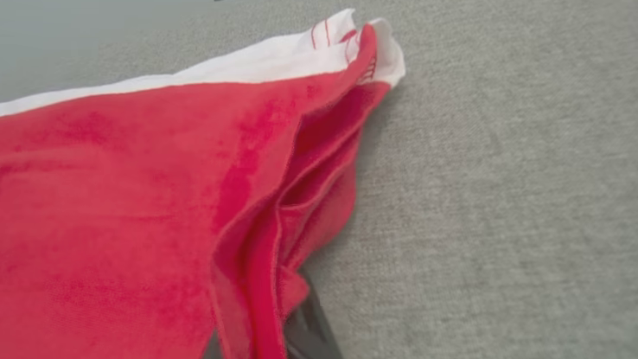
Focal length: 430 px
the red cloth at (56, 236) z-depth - 120 mm
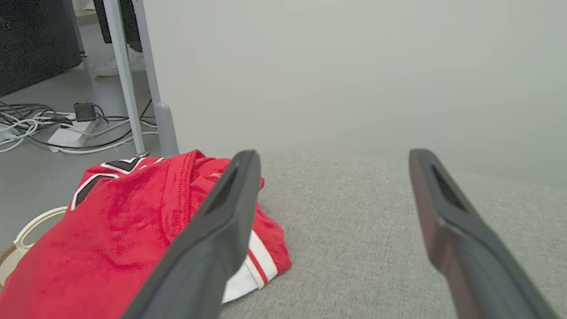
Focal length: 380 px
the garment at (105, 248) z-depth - 260 mm
